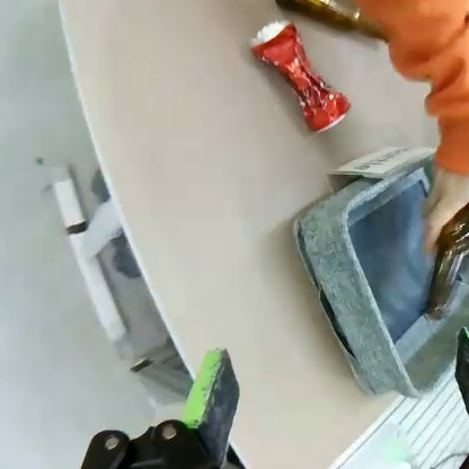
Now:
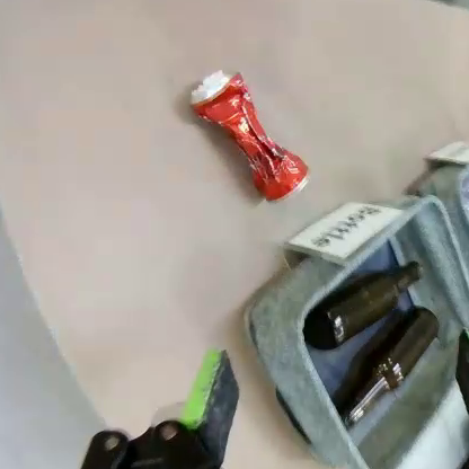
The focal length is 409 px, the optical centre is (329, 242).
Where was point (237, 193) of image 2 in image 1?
[289, 123]
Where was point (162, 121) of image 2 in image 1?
[228, 58]
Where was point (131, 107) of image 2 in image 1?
[202, 45]
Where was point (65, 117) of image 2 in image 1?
[148, 46]
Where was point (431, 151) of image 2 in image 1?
hidden
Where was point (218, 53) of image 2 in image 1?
[273, 13]
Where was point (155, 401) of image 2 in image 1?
[207, 290]
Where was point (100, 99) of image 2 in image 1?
[177, 36]
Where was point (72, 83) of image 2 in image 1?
[154, 22]
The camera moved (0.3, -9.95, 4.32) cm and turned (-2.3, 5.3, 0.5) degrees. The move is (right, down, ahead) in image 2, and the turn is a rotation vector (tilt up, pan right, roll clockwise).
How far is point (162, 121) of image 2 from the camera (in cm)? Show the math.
In image 1: (228, 58)
Lens distortion: too large to triangulate
Estimated depth ~ 32.7 cm
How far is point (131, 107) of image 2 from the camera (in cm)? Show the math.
In image 1: (202, 45)
Lens distortion: too large to triangulate
Estimated depth ~ 30.5 cm
